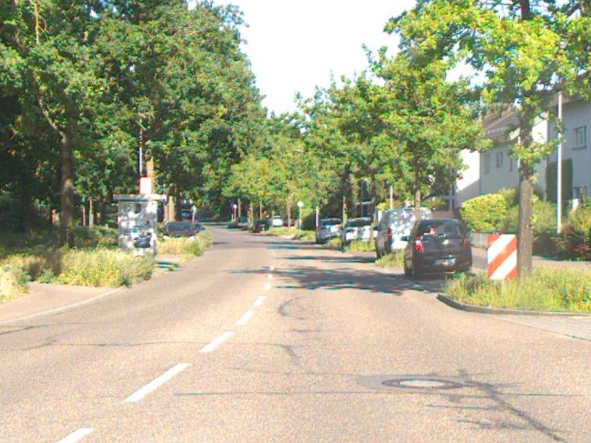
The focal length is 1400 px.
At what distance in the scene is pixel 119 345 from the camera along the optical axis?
57.1ft

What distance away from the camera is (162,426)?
10.5m

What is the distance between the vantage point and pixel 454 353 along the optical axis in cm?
1617

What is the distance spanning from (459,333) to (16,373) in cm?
692

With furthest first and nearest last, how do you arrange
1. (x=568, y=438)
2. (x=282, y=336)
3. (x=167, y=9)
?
(x=167, y=9), (x=282, y=336), (x=568, y=438)

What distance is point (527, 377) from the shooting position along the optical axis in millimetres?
13730

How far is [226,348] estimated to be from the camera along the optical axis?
16.6 metres

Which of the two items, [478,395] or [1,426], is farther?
[478,395]

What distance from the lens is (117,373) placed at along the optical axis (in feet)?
45.9

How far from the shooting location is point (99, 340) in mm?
18095

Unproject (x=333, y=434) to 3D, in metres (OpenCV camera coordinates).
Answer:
(0.27, 1.46, 10.07)

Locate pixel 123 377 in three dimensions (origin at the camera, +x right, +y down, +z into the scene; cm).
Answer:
(-166, 144, 1358)

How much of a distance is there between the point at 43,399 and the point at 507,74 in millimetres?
14080

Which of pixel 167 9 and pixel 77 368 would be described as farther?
pixel 167 9

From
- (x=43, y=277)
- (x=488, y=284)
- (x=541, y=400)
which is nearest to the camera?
(x=541, y=400)

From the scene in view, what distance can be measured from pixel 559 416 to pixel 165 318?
12.0 metres

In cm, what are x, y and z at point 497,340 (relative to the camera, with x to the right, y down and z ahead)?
(261, 146, 1808)

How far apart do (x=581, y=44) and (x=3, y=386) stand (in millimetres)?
14278

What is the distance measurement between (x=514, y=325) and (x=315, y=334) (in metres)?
3.40

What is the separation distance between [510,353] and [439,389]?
3560 millimetres

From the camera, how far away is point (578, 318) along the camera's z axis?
21315mm

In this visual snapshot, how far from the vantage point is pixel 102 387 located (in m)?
12.8

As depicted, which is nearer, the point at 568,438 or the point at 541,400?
the point at 568,438
